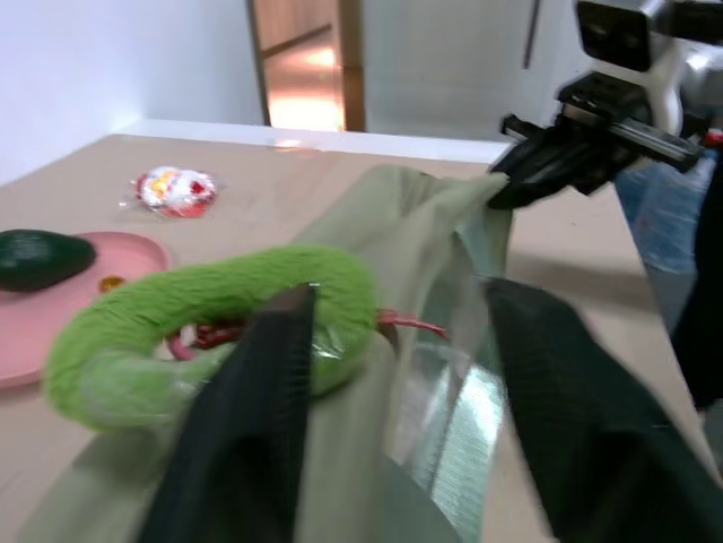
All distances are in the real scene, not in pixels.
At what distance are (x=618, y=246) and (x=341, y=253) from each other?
0.416 metres

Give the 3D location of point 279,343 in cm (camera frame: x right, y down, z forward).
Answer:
(-1.4, 1.2, 7.4)

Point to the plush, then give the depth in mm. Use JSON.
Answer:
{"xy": [260, 278], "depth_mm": 114}

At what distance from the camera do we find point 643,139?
23.3 cm

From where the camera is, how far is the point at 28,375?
30.0 centimetres

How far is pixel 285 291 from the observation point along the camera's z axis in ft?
0.316

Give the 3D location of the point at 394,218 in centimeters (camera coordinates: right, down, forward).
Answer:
(1.4, -2.3, 19.6)

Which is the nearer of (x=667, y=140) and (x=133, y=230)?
(x=667, y=140)

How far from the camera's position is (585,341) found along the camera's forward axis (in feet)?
0.231

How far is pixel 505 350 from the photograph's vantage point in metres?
0.084

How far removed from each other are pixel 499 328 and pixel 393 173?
0.479 ft

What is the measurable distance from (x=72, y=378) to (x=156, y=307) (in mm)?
26

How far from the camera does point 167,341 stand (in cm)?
11.9

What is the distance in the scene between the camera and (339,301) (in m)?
0.110

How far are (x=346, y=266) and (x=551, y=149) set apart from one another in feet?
0.608

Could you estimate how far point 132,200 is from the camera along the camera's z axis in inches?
21.55

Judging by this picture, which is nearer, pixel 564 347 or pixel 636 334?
pixel 564 347
